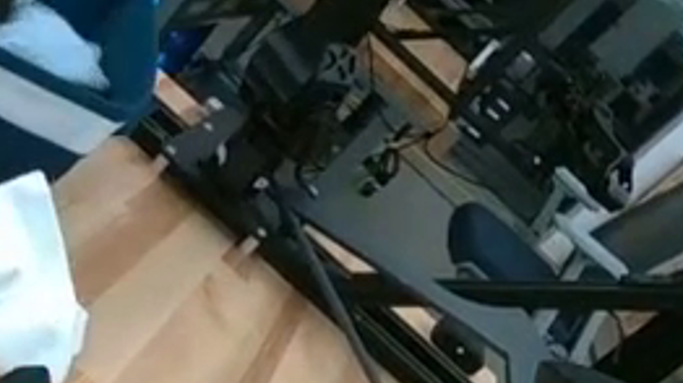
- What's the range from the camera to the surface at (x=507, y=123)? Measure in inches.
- I'd say 88.3 inches.
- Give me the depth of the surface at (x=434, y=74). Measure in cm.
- Roughly 224.3 centimetres.
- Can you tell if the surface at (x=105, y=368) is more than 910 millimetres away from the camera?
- no
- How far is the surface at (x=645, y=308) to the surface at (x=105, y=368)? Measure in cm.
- Roughly 44.1 centimetres.
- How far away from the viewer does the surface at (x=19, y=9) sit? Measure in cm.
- Its depth is about 46.6 centimetres.
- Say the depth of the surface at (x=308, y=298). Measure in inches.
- Looks like 30.1 inches.
